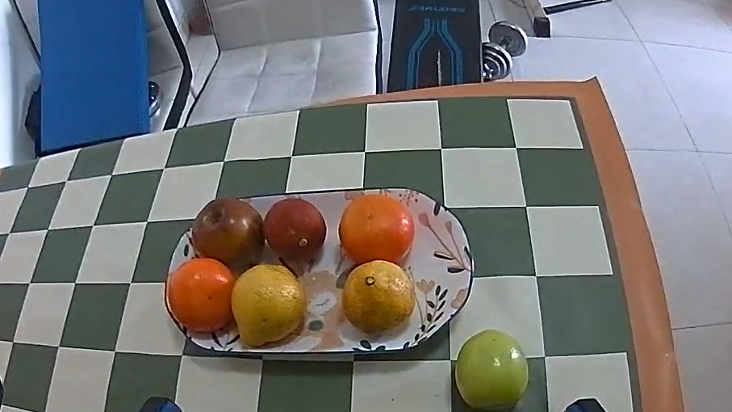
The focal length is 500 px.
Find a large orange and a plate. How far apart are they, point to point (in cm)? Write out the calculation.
Large orange: pixel (375, 229), depth ≈ 39.9 cm
Plate: pixel (438, 261), depth ≈ 42.7 cm
Gap across the image ≈ 6.0 cm
Depth gap = 42.7 − 39.9 = 2.8 cm
Distance = √(gap across the image² + depth gap²) = √(6.0² + 2.8²) = 6.6 cm
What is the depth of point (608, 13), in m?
1.695
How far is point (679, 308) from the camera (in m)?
1.092
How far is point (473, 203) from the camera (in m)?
0.465
